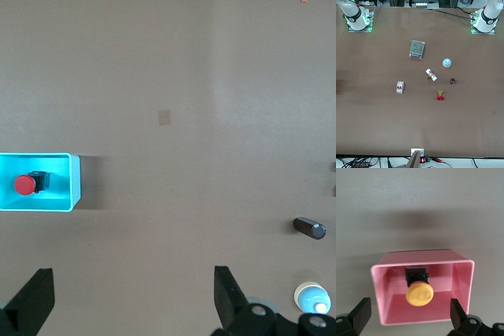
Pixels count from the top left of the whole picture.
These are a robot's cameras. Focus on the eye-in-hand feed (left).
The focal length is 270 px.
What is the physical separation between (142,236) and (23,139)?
31.9 cm

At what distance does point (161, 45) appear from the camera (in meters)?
0.529

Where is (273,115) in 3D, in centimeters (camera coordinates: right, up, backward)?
(20.7, 10.3, -54.3)

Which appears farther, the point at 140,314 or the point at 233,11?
the point at 140,314

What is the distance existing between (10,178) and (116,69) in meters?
0.301

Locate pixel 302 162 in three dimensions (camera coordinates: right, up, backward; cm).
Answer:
(26.7, 1.0, -55.2)

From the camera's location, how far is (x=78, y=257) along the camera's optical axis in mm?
568

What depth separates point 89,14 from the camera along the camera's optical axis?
0.522 m

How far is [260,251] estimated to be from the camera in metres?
0.568

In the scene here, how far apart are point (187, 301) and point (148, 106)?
0.419 meters

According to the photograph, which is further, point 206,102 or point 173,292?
point 173,292

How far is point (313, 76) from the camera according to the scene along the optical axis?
0.536 metres

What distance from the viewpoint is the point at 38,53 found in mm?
528

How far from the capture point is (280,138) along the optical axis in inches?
21.54

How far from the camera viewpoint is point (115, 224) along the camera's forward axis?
0.562 meters

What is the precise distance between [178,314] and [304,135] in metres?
0.454
